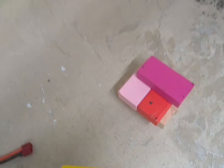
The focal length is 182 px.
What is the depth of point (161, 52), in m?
0.276
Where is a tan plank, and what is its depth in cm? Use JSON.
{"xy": [168, 117], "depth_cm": 21.9}
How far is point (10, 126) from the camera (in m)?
0.253
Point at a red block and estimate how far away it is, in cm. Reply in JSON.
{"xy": [153, 105], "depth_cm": 21.2}
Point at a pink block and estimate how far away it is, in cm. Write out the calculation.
Pixel: (134, 91)
Edge pixels: (124, 83), (143, 99)
Span in the image = sqrt((143 - 124)^2 + (99 - 83)^2) = 25 px
Actual span ≈ 2.9 cm
Depth = focal length * actual span / span in the image = 182 * 2.9 / 25 = 21.1 cm
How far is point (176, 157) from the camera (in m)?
0.216
